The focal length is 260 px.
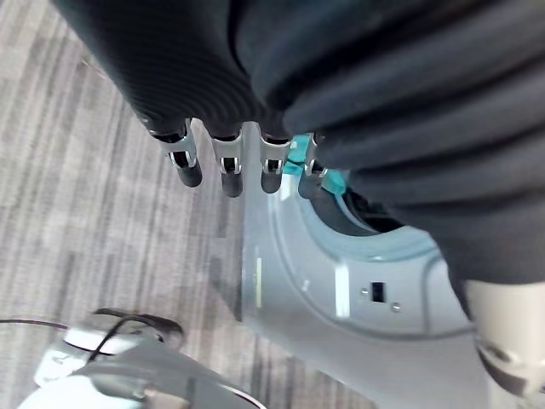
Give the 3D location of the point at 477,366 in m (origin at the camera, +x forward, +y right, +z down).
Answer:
(0.200, 0.154, 0.120)

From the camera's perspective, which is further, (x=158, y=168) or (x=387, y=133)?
(x=158, y=168)

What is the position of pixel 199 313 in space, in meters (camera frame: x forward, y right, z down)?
(0.587, -0.183, 0.231)

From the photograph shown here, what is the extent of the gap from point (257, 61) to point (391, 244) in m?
0.255

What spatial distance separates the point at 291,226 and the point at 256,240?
5.81 inches

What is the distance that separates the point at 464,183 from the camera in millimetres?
63

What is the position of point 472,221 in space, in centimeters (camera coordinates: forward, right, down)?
(6.9, 5.2, 0.2)

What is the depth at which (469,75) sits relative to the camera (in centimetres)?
5.0

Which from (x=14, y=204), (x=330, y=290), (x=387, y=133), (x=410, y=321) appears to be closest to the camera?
(x=387, y=133)

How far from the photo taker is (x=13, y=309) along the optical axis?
1.598ft

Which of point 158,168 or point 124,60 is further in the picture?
point 158,168

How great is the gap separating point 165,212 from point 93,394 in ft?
1.460

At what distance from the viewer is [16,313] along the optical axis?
488 millimetres

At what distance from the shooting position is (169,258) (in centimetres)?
58.0

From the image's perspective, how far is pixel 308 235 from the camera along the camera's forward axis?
1.358 ft

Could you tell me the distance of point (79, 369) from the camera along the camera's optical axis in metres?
0.198

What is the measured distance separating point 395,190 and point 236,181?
0.135m

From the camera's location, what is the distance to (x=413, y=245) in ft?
0.836

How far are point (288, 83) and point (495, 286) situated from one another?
0.083 metres

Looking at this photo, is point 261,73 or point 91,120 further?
point 91,120

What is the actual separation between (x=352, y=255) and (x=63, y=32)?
0.769m

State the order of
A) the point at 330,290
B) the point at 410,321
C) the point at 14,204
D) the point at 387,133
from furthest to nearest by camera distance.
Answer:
the point at 14,204 → the point at 330,290 → the point at 410,321 → the point at 387,133

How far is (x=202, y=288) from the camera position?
594 millimetres
